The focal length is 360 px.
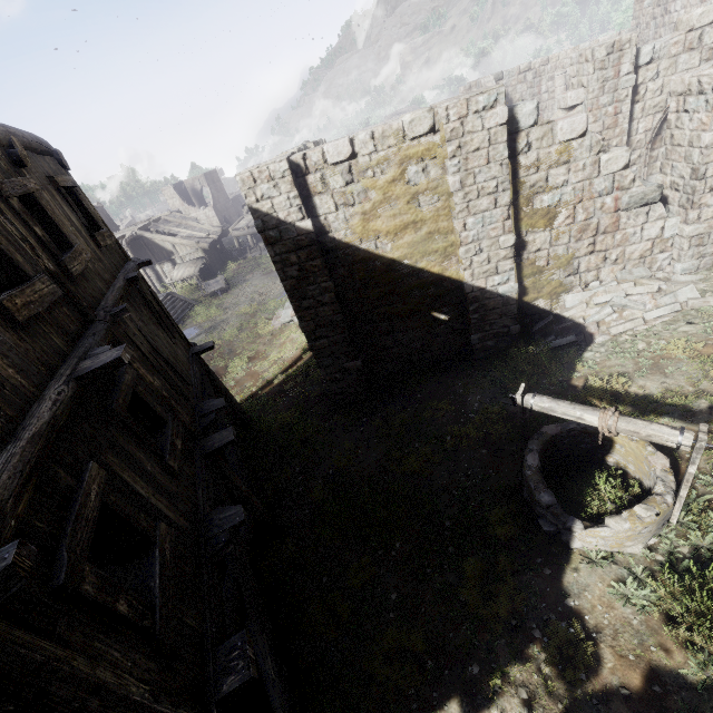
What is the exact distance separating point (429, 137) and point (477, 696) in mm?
9792

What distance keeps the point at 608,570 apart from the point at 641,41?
100.0 ft

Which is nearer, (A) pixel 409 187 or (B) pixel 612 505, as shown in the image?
(B) pixel 612 505

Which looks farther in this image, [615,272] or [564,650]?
[615,272]

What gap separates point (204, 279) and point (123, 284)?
28.9m

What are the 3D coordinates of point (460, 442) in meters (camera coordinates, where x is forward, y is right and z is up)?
(8.66, 2.53, -2.10)

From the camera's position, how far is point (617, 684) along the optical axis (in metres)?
4.11

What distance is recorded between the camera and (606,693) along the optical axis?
4090mm

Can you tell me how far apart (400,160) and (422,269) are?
8.72 ft

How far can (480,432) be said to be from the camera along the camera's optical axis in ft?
27.9

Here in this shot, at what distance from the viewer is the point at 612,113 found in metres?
11.5

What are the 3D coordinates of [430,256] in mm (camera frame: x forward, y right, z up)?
(9398, 1953, 2629)

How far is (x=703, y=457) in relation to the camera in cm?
572

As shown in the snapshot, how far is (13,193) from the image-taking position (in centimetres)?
506

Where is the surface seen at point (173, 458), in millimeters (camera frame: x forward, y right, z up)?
(5352, -2751, -1530)

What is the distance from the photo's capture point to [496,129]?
7523 millimetres

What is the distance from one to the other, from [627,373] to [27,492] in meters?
9.79

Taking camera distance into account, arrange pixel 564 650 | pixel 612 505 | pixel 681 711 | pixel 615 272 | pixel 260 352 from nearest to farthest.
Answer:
pixel 681 711 < pixel 564 650 < pixel 612 505 < pixel 615 272 < pixel 260 352

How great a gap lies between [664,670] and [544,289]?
26.6ft

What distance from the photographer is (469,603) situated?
5.35 m

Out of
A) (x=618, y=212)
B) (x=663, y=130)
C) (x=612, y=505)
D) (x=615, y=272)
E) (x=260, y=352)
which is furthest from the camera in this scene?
(x=260, y=352)

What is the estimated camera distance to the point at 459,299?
1006 cm
